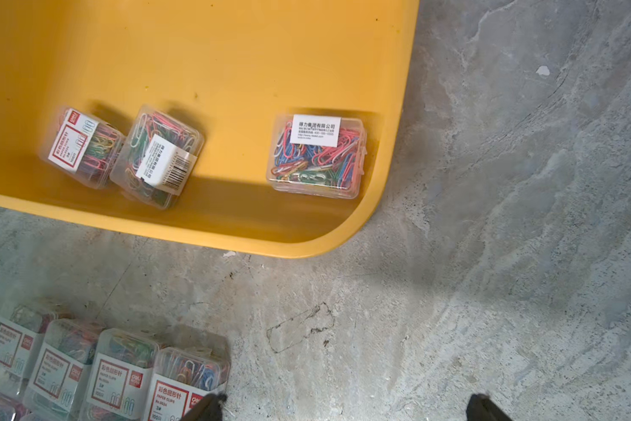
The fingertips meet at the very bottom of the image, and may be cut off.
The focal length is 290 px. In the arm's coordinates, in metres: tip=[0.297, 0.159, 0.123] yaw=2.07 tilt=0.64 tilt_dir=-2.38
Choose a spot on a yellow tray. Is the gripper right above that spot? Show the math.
Yellow tray: pixel (231, 61)
Where the gripper would land: (370, 349)
Offset right in the picture ≈ -0.122 m
Offset up in the picture ≈ 0.229 m
Picture right, in the arm's axes = (cos(yaw), sin(yaw)) = (cos(2.07), sin(2.07)) = (-0.479, 0.878)
Picture up, in the arm's axes = (-sin(yaw), cos(yaw)) = (-0.878, -0.479)
Move = offset right × picture right + offset up × picture up = -0.122 × (-0.479, 0.878) + 0.229 × (-0.878, -0.479) = (-0.143, -0.217) m
Goal = tip + move = (0.297, 0.159) + (-0.143, -0.217) = (0.154, -0.058) m
Distance to move = √((-0.143)² + (-0.217)²) = 0.260 m
Lined up (within 0.02 m)? 0.260 ≥ 0.02, so no
